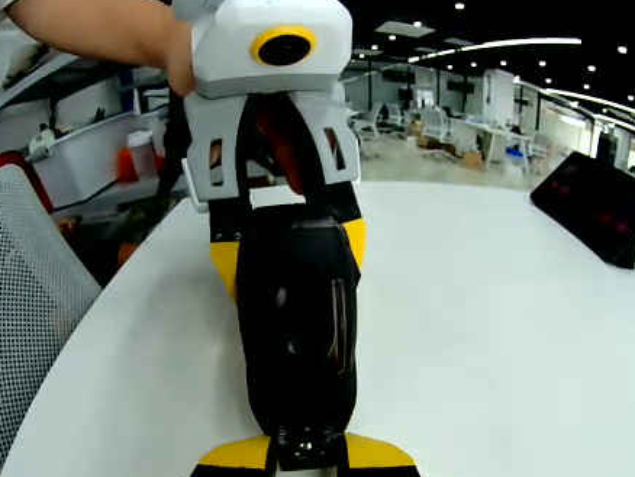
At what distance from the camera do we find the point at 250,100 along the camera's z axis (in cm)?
14.9

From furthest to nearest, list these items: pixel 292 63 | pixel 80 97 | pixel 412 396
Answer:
pixel 80 97 > pixel 412 396 > pixel 292 63

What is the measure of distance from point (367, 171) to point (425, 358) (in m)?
3.351

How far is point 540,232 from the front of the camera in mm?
332

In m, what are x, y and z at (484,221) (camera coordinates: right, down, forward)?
(0.217, -0.029, 0.358)

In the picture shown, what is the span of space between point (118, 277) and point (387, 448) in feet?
0.963

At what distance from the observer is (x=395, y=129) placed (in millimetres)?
5225

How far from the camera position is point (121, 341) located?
0.601 ft

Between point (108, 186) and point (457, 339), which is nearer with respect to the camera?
point (457, 339)

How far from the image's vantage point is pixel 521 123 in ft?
14.671

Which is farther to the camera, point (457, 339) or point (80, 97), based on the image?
point (80, 97)

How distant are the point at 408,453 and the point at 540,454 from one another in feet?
0.241

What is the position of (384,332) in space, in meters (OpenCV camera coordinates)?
(0.045, 0.061, 0.191)

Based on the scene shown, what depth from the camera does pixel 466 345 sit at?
0.172 meters

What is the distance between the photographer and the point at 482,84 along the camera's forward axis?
469.9 cm

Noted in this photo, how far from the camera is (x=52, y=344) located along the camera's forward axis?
0.176 m

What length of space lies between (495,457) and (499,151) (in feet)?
15.410

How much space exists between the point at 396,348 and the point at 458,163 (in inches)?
171.67

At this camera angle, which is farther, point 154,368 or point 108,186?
point 108,186

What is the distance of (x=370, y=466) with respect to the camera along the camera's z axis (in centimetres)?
7.1

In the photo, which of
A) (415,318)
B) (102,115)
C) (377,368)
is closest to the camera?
(377,368)

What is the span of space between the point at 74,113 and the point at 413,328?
277.9 cm

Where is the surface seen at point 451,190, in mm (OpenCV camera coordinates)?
(222, -85, 476)
